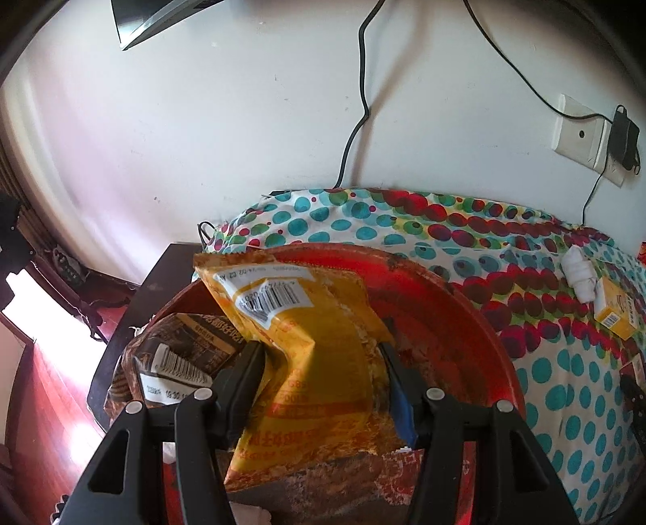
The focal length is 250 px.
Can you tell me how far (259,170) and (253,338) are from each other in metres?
0.323

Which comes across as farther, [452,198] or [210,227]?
[210,227]

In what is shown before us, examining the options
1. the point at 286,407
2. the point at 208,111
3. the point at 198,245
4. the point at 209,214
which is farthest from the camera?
the point at 198,245

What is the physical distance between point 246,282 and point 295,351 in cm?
3.3

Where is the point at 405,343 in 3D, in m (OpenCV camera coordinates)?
(0.071, 0.054, 0.191)

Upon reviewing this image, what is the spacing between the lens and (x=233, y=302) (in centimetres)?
9.7

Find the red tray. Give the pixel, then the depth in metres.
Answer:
[452, 307], 0.170 metres

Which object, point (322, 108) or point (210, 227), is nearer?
point (322, 108)

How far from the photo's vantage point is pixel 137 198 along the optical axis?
491 millimetres

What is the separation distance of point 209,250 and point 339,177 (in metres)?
0.236

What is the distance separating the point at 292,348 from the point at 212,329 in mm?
87

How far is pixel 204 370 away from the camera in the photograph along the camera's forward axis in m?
0.121

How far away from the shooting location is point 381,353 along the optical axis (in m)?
0.096

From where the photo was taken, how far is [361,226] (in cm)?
28.6

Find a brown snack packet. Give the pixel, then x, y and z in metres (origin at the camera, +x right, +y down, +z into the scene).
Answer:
[181, 347], at (-0.078, 0.039, 0.122)

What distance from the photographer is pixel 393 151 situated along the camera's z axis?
27.7 cm

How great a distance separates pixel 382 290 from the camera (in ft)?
0.717

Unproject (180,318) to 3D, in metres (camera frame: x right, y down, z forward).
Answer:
(-0.092, 0.026, 0.146)

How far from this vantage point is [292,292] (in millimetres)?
95

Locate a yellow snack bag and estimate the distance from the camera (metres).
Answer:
(311, 347), 0.082 metres
